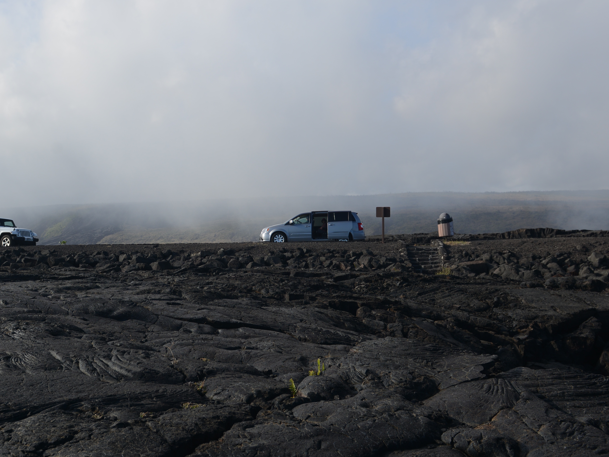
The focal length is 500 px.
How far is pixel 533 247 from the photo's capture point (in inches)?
847

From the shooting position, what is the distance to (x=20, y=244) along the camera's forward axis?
28.1m

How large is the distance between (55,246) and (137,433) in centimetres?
2148

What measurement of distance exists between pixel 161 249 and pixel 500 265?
13424 mm

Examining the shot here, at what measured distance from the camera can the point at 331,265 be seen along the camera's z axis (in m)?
20.2

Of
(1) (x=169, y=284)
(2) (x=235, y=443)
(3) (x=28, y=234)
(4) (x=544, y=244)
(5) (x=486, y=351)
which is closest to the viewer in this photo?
(2) (x=235, y=443)

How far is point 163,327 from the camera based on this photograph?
901 cm

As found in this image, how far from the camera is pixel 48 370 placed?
6211 millimetres

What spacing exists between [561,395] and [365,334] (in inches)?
140

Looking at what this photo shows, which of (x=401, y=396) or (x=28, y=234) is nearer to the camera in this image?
(x=401, y=396)

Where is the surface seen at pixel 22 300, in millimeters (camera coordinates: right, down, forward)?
(-5920, 1524, 9665)

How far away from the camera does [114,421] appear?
5.14 metres

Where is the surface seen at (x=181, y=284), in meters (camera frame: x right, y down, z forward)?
(-3.42, 1.55, 13.39)

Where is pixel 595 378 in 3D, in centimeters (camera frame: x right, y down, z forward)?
(411, 218, 802)

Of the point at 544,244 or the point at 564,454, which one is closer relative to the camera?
the point at 564,454

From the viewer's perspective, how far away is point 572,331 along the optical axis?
11.3m

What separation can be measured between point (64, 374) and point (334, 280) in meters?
10.3

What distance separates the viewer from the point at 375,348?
28.3 ft

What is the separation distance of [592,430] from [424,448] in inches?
82.7

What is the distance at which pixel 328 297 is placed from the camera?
1278cm

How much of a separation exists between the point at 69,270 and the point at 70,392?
11.9 meters

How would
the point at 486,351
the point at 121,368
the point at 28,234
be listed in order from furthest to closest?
the point at 28,234
the point at 486,351
the point at 121,368

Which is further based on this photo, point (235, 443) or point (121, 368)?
point (121, 368)
